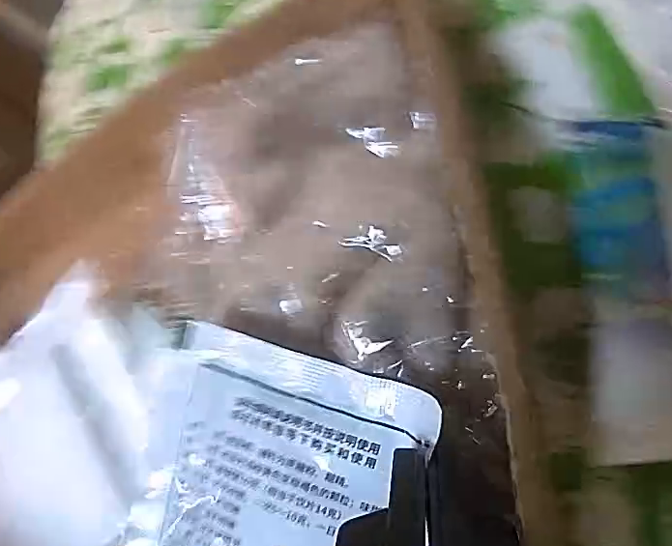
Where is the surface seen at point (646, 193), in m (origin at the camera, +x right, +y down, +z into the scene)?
(0.072, -0.020, 0.126)

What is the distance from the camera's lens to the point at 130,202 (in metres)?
0.224

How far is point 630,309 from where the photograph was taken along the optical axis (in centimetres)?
12.0

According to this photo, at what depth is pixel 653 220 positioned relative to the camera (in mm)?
123

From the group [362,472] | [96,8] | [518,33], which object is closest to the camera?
[362,472]

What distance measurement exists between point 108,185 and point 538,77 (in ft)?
0.531

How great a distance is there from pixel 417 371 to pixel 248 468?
0.161ft

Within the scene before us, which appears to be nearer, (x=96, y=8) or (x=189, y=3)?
(x=189, y=3)

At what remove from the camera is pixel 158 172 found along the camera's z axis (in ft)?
0.705

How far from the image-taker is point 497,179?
0.489ft

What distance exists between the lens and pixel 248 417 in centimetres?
14.4

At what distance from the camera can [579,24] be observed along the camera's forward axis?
14.9 centimetres

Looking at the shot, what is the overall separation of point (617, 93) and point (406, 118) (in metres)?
0.055

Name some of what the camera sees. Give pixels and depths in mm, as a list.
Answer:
- silver sachet [290, 459]: 135 mm

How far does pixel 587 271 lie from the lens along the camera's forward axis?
12.9cm

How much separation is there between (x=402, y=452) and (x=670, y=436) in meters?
0.056

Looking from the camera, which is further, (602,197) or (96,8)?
(96,8)

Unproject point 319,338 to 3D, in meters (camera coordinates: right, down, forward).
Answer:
(-0.004, 0.016, 0.146)
